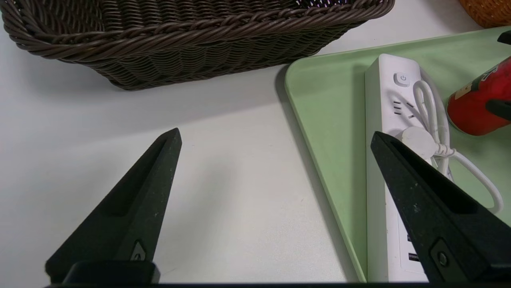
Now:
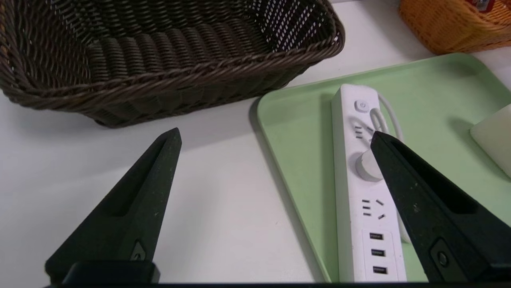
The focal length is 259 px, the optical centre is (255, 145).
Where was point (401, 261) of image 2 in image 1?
hidden
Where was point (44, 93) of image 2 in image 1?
[55, 39]
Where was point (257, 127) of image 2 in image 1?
[284, 96]
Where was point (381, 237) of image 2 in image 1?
hidden
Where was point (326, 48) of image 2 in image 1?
[373, 6]
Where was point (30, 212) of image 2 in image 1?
[43, 173]
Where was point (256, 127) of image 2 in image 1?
[283, 97]
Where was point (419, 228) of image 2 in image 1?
on the gripper
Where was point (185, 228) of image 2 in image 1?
[204, 200]
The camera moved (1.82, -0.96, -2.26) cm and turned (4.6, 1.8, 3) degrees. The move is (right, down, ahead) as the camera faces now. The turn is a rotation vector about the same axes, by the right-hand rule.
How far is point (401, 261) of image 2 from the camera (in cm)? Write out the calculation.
Match in image 1: hidden, so can't triangulate
Depth ≈ 22.8 cm
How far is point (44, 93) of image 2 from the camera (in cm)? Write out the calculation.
Match in image 1: (55, 39)
Lens distortion: small
Corrected for the turn = (55, 39) rotated by (-4.6, -1.8, -3) degrees = (43, 71)
Parallax in y = 71 - 93 = -22 px
Pixels from centre = 71 - 145 = -74 px
Depth = (focal length · move down - pixels from centre · move ahead) / parallax = (259 · (-0.96) - (-74) · (-2.26)) / (-22) = (-248.64 - 167.24) / (-22) = -415.88 / (-22) = 18.9 cm
